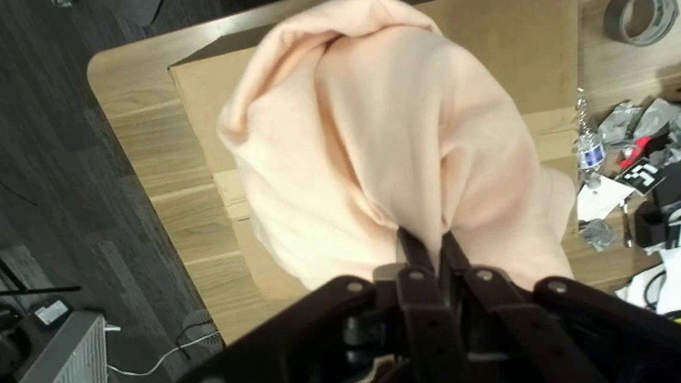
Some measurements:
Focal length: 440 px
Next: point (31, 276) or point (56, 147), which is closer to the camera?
point (56, 147)
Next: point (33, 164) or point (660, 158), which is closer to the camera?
point (660, 158)
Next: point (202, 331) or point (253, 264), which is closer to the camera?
point (253, 264)
